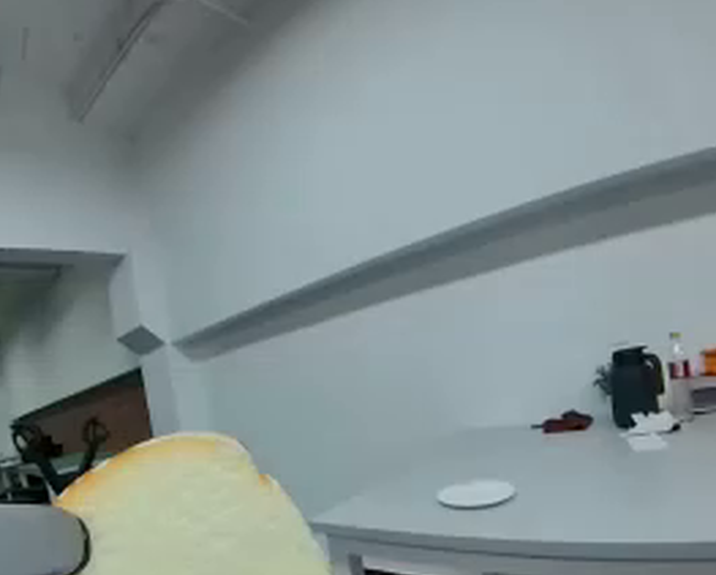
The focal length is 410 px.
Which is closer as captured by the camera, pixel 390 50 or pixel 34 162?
pixel 390 50

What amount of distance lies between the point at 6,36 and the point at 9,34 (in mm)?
28

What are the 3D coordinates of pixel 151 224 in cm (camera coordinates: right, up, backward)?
(-128.4, 45.0, -244.4)

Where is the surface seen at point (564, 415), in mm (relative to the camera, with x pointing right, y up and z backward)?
(702, -388, -1325)

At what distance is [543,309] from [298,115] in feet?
4.223

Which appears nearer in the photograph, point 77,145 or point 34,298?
point 77,145

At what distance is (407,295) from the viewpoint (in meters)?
1.695

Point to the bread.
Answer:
[172,521]

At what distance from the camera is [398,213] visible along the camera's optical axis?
158.9 centimetres

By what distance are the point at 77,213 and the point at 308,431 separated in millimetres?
1829

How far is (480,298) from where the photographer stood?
5.079 feet

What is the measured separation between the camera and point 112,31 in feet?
6.567

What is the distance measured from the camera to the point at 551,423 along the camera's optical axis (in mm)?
1253

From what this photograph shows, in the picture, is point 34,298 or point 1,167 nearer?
point 1,167

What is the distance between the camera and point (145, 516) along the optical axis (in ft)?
0.407

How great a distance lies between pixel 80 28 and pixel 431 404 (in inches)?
104.63

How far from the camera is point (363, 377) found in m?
1.766

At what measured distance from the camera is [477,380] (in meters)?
1.522
